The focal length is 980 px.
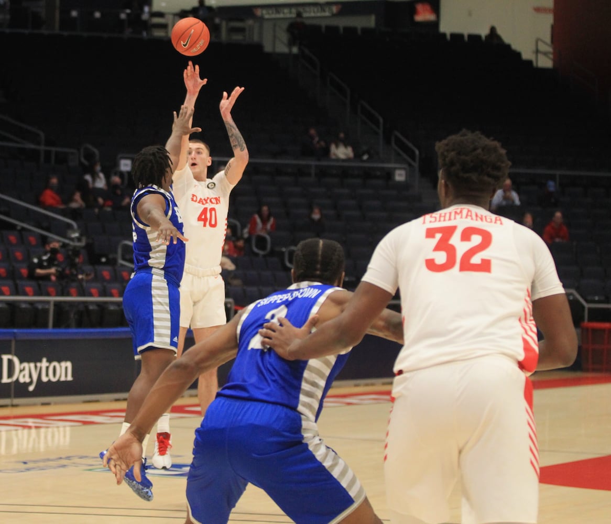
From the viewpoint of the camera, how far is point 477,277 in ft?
9.57

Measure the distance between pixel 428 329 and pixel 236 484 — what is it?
2.98 ft

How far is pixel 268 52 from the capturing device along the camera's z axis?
87.3ft

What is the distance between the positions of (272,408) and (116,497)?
279cm

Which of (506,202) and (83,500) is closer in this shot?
(83,500)

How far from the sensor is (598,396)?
40.8 feet

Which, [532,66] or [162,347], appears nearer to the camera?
[162,347]

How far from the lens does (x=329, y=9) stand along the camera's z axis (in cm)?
3538

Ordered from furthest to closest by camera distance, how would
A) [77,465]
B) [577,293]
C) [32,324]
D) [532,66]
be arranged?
1. [532,66]
2. [577,293]
3. [32,324]
4. [77,465]

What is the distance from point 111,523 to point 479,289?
9.43 feet

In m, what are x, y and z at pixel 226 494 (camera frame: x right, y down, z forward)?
(-0.27, 0.79, 3.33)

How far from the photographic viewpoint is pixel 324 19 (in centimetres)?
3541

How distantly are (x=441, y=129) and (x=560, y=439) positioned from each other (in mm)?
16690

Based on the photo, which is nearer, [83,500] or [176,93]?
[83,500]

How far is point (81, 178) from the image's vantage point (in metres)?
17.6

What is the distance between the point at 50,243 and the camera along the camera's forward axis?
13.6m

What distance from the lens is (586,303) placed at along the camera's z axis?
687 inches

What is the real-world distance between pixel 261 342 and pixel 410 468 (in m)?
0.73

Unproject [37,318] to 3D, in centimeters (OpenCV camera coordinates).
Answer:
(-324, 69, 1191)

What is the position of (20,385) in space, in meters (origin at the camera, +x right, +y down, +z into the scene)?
(-3.07, 1.33, 10.62)

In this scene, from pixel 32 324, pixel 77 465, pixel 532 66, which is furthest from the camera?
pixel 532 66

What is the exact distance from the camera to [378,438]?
831 centimetres

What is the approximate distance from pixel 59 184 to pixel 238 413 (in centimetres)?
1475
